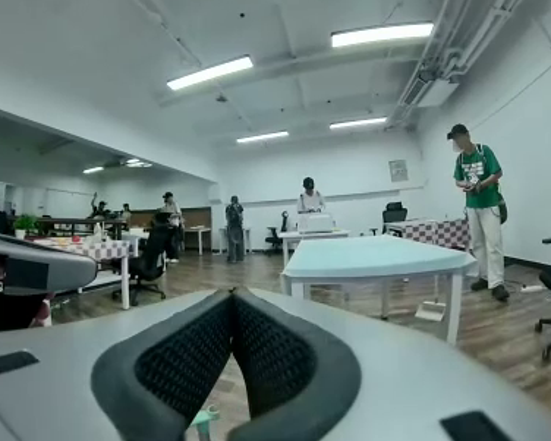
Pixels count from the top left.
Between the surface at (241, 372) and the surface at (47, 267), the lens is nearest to the surface at (47, 267).
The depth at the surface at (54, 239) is 1.37 meters.
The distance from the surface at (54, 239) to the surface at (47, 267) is 2.15 meters.
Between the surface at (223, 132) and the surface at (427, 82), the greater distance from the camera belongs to the surface at (223, 132).
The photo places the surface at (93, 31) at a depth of 1.66 meters.
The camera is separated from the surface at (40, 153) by 3.46 meters.
